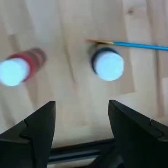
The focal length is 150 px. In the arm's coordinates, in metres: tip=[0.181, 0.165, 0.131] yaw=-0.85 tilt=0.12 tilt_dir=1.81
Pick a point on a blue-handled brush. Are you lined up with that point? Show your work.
Blue-handled brush: at (146, 45)
Where the gripper would land: (87, 67)
Error right in the picture ≈ 0.087 m
Error up in the picture ≈ 0.035 m
Picture right, in the arm's axes = (cos(yaw), sin(yaw)) = (cos(-0.85), sin(-0.85)) = (0.660, -0.751)
Picture up, in the arm's axes = (-sin(yaw), cos(yaw)) = (0.751, 0.660)
Move = error right * picture right + error up * picture up = 0.087 * (0.660, -0.751) + 0.035 * (0.751, 0.660) = (0.084, -0.042) m
Target = tip + move = (0.181, 0.165) + (0.084, -0.042) = (0.265, 0.123) m
Distance to move = sqrt(0.084^2 + (-0.042)^2) = 0.094 m
Lined up (within 0.02 m)? 0.094 >= 0.02, so no
